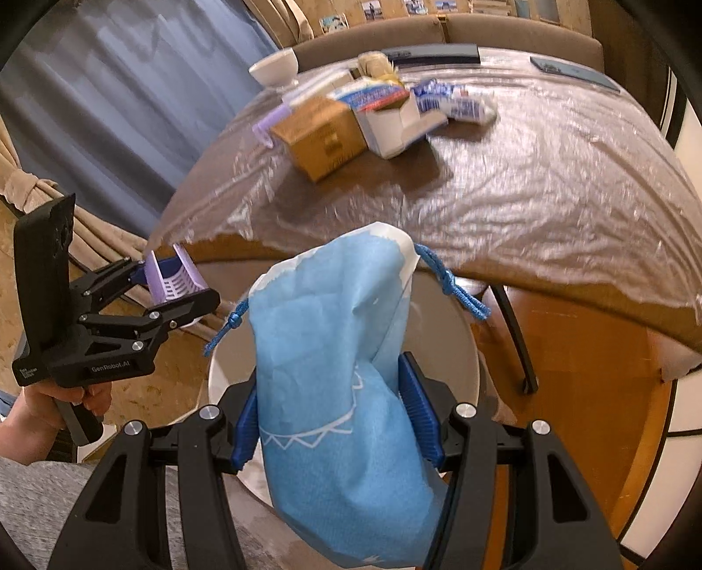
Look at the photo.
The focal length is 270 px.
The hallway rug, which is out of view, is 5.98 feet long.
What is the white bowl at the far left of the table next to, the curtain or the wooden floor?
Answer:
The white bowl is next to the blue-grey curtain.
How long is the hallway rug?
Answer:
The hallway rug is 5.98 feet long.
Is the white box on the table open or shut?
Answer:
The white box is open, with its flap sticking out.
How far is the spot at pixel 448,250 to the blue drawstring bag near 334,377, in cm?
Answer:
roughly 9.5 centimetres
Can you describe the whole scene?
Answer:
A black gripper holds a light blue drawstring bag in front of a table with a shiny plastic cover. Boxes and packets are piled on the table, and a hand at the left holds another black gripper with a purple object in its jaws. A curtain hangs on the left and a wooden floor shows on the right.
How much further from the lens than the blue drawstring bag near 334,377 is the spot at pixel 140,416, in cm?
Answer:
roughly 79.8 centimetres
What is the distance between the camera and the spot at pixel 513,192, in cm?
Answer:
roughly 13.1 centimetres
